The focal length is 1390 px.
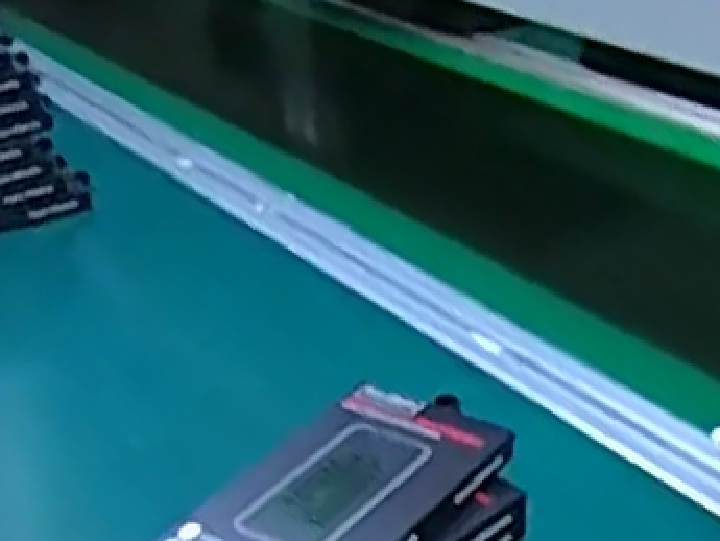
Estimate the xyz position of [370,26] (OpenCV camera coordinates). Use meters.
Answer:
(0.011, -0.252, 1.433)

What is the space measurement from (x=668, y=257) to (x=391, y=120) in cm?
34.3

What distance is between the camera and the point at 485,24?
1.23 m

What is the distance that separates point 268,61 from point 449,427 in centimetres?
104.2

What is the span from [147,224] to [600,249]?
0.69 metres

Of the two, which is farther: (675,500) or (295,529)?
(675,500)

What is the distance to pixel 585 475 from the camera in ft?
2.15

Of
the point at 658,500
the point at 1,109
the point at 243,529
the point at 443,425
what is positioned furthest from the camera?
the point at 1,109

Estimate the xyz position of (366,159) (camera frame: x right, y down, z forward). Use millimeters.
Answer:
(7, -123, 1546)

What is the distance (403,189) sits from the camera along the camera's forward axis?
1.55 m

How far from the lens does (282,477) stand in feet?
1.78

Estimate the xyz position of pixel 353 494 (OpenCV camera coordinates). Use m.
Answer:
(-0.002, 0.083, 0.526)

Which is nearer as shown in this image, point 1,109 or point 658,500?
point 658,500

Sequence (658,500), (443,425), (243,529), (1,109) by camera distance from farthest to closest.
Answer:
1. (1,109)
2. (658,500)
3. (443,425)
4. (243,529)

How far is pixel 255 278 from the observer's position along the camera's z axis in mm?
1085

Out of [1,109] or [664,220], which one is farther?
[664,220]

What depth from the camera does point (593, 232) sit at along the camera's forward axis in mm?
1539

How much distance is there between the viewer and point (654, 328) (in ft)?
5.07

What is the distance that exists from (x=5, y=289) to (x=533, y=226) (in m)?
0.75

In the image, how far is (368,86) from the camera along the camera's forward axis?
1.48 meters

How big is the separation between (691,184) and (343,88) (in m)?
0.39

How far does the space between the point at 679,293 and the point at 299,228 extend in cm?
70.0

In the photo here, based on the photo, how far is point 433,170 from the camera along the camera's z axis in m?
1.53
